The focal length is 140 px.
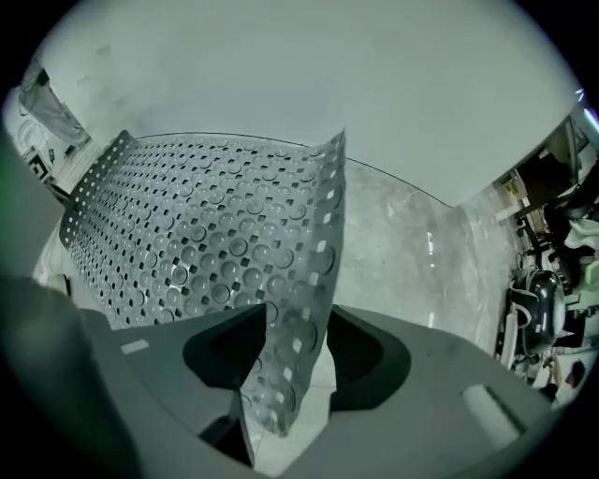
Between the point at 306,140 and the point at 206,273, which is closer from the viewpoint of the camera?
the point at 206,273

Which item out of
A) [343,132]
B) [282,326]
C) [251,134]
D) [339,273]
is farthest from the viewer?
[251,134]

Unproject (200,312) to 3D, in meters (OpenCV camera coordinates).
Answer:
(-0.104, 0.080, 0.123)

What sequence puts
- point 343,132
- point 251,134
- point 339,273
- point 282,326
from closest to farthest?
point 282,326, point 339,273, point 343,132, point 251,134

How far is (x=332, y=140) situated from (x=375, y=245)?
0.572 feet

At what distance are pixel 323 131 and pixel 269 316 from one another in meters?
0.260

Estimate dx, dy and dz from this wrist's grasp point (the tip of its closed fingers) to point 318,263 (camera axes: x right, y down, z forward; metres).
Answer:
(0.029, -0.024, 0.042)

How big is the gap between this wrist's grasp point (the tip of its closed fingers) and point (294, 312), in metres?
0.036

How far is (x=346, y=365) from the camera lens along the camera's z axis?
0.212 feet

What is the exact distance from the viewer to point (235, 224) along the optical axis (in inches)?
6.24

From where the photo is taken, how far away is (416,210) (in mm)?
201

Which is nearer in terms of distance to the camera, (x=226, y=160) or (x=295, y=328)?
(x=295, y=328)

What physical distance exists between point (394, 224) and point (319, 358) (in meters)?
0.198

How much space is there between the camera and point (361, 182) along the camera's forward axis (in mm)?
203

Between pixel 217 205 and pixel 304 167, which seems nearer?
pixel 217 205

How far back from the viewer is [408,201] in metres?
0.205

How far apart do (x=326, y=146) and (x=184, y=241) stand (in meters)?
0.250

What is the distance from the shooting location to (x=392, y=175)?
21.9 centimetres

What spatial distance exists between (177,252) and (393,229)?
11.36 inches

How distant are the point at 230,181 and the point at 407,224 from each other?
271mm

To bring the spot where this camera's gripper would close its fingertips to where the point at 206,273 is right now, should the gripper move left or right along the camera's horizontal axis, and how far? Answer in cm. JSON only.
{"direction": "left", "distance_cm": 9.4}

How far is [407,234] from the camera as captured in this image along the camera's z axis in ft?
0.600

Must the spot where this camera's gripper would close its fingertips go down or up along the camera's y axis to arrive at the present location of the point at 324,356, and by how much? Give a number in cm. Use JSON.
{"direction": "down", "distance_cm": 7.3}

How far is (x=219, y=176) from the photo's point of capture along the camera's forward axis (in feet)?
0.592

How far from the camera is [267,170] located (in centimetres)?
18.9

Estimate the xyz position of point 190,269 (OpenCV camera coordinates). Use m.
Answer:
(-0.122, 0.038, 0.136)

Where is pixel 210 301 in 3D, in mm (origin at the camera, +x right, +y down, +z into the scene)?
(-93, 69, 128)
